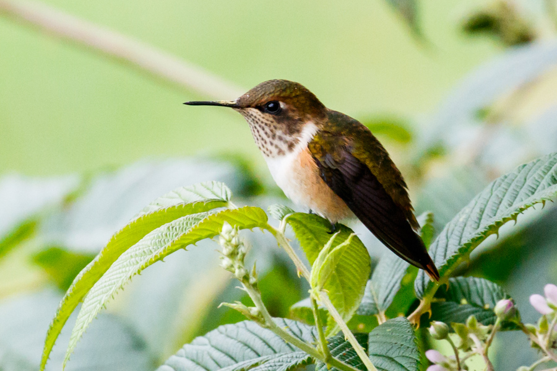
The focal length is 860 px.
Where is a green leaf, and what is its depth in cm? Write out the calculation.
Position in the image: (156, 253)
Endpoints: (67, 349), (259, 208)
Size in pixels = √((259 − 67)² + (349 − 208)²) = 238 px
Physical size ≈ 4.7 cm
Depth = focal length × physical size / size in pixels = 860 × 4.7 / 238 = 17.0 cm
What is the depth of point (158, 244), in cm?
17.0
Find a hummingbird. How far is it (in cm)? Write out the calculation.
Position in the image: (330, 165)
Endpoints: (249, 91), (438, 273)
Size in pixels = √((438 − 249)² + (273 − 91)²) = 262 px
Physical size ≈ 7.0 cm
Depth = focal length × physical size / size in pixels = 860 × 7.0 / 262 = 23.0 cm
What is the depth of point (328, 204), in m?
0.23
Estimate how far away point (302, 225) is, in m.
0.19
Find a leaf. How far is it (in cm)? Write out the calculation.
Position in the image: (346, 264)
Endpoints: (308, 213), (356, 309)
Size in pixels = √((356 − 308)² + (309 − 213)²) = 107 px
Physical size ≈ 2.4 cm
Depth = focal length × physical size / size in pixels = 860 × 2.4 / 107 = 19.3 cm
